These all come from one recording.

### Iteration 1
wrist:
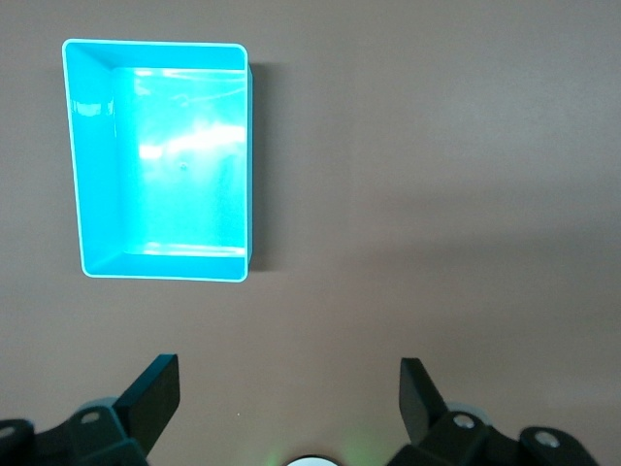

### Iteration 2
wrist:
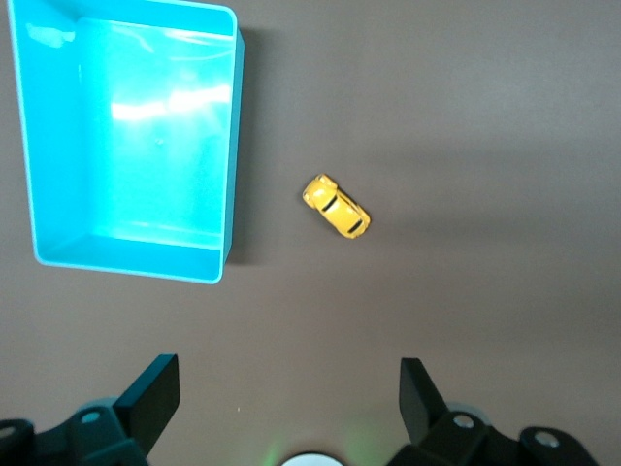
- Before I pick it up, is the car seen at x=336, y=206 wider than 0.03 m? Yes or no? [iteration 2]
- Yes
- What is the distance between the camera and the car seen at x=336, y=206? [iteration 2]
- Roughly 0.526 m
